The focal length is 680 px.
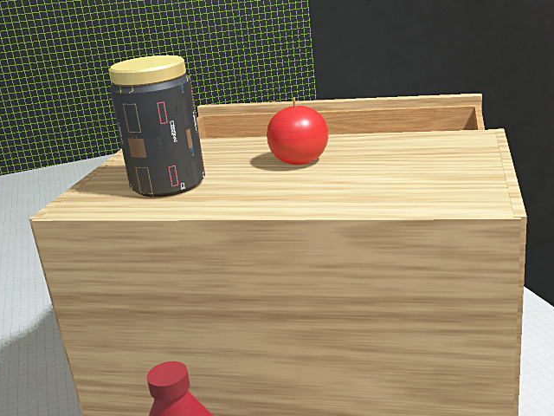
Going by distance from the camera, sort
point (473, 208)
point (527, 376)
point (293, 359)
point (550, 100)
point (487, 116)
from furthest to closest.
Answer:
point (487, 116) > point (550, 100) > point (527, 376) > point (293, 359) > point (473, 208)

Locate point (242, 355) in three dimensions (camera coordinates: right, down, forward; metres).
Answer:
(-0.033, 0.143, 0.659)

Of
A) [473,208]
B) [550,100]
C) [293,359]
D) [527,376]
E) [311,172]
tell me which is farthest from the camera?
[550,100]

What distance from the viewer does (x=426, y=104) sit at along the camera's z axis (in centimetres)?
96.5

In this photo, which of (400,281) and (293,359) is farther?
(293,359)

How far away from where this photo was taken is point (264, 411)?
68.1 cm

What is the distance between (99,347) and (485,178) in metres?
0.416

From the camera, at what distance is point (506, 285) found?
0.567m

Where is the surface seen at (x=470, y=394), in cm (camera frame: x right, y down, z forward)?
(17.9, 17.2, 61.9)

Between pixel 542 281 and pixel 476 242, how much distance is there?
59.5 centimetres

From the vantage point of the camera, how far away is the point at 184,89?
646 mm

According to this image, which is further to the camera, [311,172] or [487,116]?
[487,116]

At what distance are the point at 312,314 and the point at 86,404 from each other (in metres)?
0.283

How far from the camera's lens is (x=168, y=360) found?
0.682 metres

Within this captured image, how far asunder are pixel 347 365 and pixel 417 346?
0.230 ft

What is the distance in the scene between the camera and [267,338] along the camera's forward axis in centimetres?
64.4

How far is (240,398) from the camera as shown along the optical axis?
681 millimetres

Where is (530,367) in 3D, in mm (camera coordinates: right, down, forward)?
(298, 188, 787)

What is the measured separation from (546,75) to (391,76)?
1.623 ft

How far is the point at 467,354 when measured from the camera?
0.602 metres

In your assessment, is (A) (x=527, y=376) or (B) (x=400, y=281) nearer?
(B) (x=400, y=281)

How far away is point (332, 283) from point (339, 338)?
0.058 metres

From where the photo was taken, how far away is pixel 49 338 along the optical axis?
96.6cm
